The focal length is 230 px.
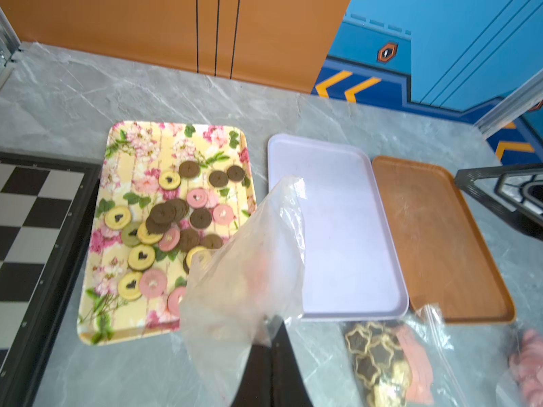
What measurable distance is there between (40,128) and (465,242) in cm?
76.0

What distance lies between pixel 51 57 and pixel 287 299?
1.890 feet

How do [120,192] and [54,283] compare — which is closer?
[54,283]

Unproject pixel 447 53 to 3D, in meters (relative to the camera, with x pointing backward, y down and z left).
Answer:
(-0.522, -0.327, -0.409)

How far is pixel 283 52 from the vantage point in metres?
0.49

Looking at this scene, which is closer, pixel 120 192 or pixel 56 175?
pixel 56 175

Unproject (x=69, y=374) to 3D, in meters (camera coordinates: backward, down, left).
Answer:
(-0.232, 0.161, 0.203)

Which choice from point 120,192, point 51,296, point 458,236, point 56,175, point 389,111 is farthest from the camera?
point 389,111

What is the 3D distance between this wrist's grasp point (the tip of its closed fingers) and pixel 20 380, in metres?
0.26

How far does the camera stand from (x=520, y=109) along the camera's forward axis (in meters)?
0.64

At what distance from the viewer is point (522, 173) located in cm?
20.7

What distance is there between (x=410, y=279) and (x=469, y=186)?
0.681ft

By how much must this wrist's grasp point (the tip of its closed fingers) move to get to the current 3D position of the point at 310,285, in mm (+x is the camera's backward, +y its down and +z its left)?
(-238, 63, -55)

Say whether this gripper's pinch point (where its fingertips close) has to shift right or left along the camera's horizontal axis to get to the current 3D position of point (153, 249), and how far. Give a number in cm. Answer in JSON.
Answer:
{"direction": "left", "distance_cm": 15.3}

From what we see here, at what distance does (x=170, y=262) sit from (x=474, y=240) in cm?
56.6

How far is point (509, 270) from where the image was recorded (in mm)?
450

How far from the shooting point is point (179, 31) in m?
0.44

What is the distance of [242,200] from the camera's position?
0.37 m

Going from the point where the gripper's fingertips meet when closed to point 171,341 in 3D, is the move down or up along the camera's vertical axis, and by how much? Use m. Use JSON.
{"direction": "down", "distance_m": 0.100}

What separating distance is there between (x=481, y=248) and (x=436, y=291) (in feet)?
0.54

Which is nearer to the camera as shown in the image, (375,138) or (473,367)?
(473,367)

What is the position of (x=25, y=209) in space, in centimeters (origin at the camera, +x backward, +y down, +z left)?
(-25.4, 0.6, 27.3)

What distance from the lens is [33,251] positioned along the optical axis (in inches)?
9.37

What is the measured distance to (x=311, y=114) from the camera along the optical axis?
51.3 centimetres

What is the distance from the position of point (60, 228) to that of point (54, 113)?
214mm

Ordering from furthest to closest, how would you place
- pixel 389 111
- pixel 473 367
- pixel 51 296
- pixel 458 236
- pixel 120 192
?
pixel 389 111 > pixel 458 236 > pixel 473 367 > pixel 120 192 > pixel 51 296

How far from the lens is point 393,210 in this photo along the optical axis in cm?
44.2
